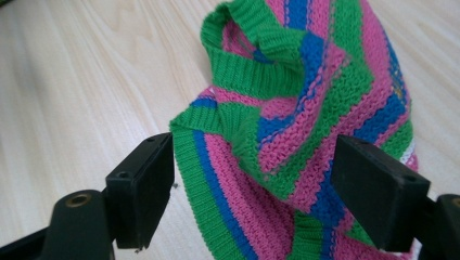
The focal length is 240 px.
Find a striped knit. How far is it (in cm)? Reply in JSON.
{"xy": [303, 98], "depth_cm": 9.8}
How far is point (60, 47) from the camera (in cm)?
21.3
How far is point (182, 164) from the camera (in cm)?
16.1
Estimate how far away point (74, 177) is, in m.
0.18
